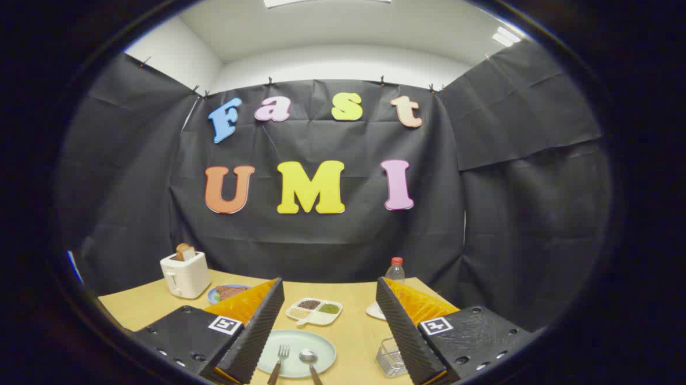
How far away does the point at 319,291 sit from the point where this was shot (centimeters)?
Depth: 64.8 centimeters.

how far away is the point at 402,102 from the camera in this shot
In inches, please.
About 38.9 inches.

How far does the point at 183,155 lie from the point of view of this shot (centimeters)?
Roughly 84.6 centimeters from the viewpoint.

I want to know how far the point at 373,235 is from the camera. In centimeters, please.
Approximately 90.7 centimeters.

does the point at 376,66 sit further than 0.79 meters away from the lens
yes

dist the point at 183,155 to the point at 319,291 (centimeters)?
About 120.7 centimeters, straight-line.

